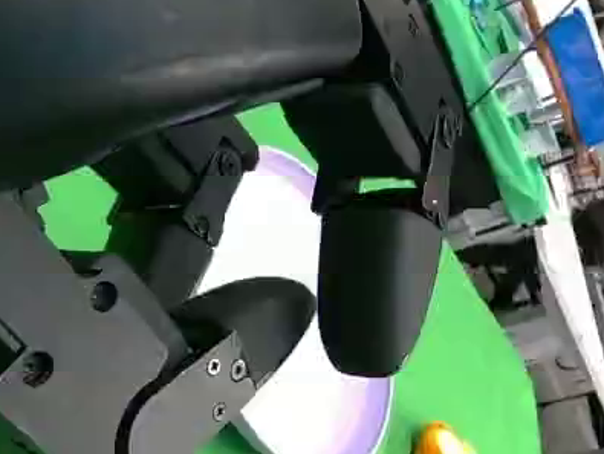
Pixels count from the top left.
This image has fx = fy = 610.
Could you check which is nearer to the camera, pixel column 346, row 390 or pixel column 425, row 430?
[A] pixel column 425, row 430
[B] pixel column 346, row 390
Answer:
B
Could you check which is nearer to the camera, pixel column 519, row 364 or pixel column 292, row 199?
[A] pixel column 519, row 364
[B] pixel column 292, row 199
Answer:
B
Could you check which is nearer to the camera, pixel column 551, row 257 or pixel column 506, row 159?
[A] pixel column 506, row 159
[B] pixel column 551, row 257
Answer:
A
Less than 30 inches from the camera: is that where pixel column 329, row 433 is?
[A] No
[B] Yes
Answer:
B
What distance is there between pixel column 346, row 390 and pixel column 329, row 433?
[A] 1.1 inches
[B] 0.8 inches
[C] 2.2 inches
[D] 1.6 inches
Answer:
D
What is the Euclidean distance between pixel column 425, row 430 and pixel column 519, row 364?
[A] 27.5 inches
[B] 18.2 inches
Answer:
B
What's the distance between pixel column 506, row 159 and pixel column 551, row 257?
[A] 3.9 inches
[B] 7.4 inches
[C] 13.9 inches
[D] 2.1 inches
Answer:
C
